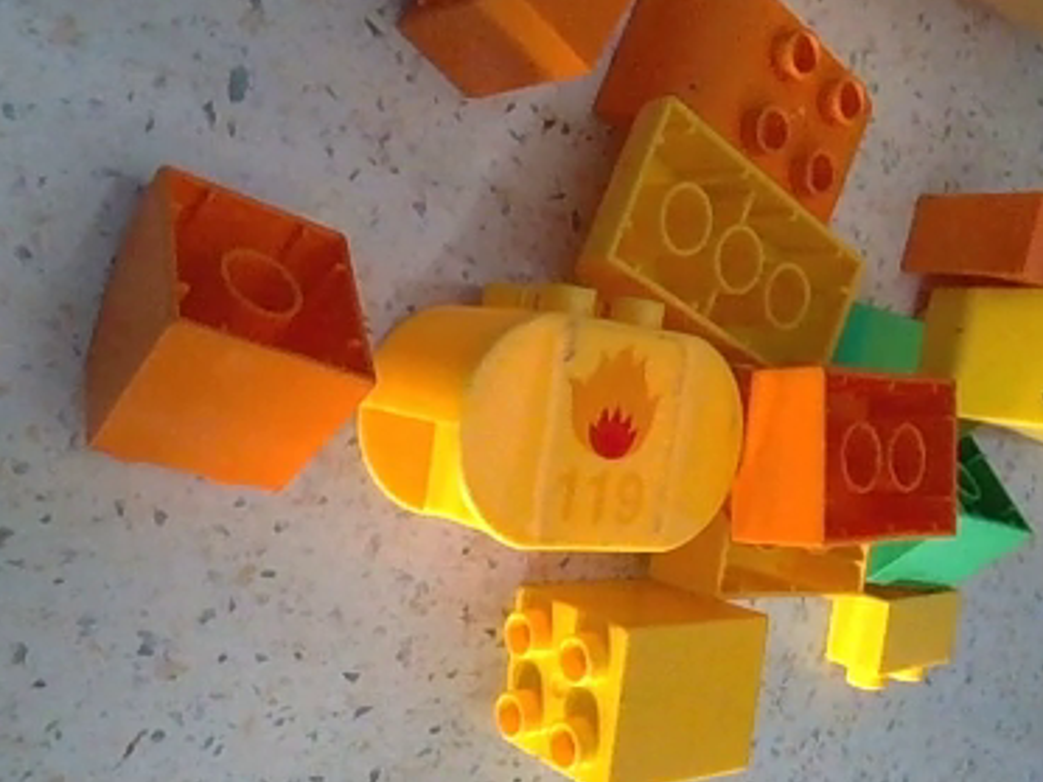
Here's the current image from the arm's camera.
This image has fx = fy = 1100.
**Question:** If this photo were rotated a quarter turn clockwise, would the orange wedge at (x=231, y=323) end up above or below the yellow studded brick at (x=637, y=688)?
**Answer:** Above

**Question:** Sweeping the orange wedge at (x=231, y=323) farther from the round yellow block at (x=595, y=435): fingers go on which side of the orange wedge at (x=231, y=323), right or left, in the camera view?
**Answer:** Right

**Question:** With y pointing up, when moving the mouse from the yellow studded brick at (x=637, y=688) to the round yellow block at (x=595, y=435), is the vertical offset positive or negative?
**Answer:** Positive

